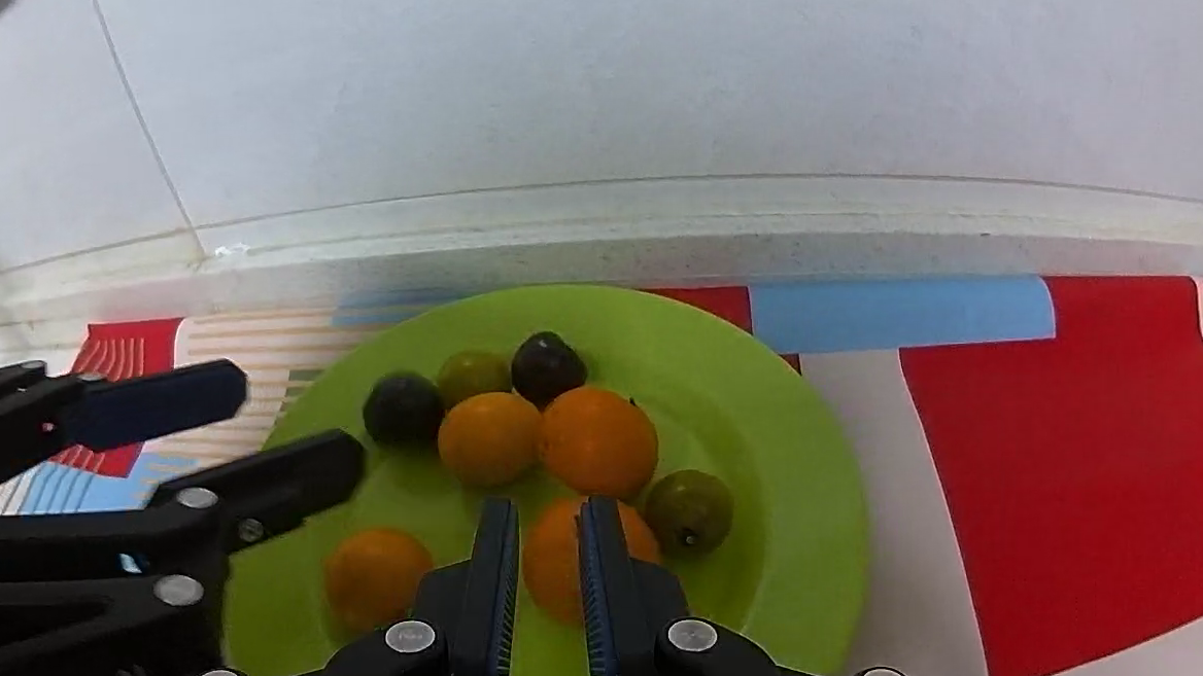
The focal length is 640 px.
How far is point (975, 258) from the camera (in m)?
0.243
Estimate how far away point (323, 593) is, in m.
0.195
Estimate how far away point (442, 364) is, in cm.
25.9
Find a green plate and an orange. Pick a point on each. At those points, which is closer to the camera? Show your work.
Green plate: pixel (734, 414), depth ≈ 22.1 cm
Orange: pixel (597, 446), depth ≈ 19.2 cm
Compare the depths: 19.2 < 22.1
Closer to the camera: orange
